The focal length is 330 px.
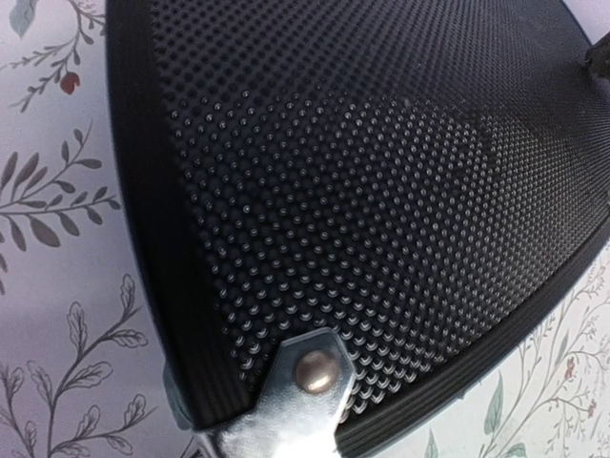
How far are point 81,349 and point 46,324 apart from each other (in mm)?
14

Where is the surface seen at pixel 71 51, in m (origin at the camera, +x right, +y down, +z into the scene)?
(-0.091, -0.069, 0.094)

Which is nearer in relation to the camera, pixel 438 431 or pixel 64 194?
pixel 64 194

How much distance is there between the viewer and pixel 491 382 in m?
0.124

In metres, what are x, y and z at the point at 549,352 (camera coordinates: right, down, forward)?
(0.147, 0.076, 0.144)

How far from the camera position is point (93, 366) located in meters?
0.078

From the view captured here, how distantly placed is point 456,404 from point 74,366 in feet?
0.476

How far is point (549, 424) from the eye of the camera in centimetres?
13.5

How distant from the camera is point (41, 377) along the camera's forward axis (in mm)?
70

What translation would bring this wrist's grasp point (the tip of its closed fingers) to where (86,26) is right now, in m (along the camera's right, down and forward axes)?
(-0.090, -0.134, 0.004)

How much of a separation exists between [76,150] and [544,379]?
251 mm

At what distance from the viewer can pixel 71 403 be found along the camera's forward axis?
7.2 centimetres

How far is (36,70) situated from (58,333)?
98mm

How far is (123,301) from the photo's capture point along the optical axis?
0.086 meters

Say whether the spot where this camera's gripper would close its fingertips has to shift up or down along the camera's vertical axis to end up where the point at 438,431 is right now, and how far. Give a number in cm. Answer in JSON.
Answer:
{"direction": "down", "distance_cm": 3.6}

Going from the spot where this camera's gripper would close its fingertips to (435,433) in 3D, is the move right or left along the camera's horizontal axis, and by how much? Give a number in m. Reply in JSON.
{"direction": "right", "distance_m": 0.055}

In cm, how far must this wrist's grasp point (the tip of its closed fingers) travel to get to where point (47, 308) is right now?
8.5

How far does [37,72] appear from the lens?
0.287ft

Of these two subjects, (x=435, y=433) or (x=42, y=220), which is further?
(x=435, y=433)

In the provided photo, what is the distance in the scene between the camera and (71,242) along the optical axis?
83mm

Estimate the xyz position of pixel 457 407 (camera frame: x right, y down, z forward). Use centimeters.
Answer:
(6.7, 8.0, 11.5)

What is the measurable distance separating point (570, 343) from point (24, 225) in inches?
11.36

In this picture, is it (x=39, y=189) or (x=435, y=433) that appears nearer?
(x=39, y=189)

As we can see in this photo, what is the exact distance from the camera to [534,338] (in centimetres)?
14.1

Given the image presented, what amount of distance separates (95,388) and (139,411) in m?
0.015
